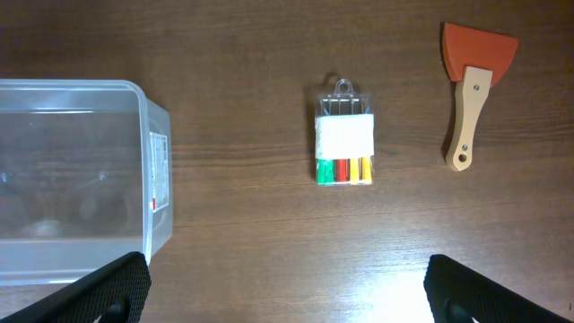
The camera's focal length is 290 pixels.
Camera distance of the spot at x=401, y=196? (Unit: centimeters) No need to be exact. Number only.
37
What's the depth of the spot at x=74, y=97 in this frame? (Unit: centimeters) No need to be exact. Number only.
35
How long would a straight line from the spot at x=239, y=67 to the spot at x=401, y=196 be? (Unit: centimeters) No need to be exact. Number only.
26
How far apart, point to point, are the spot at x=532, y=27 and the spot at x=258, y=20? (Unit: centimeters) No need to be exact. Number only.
36
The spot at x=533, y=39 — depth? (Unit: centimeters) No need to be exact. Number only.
38
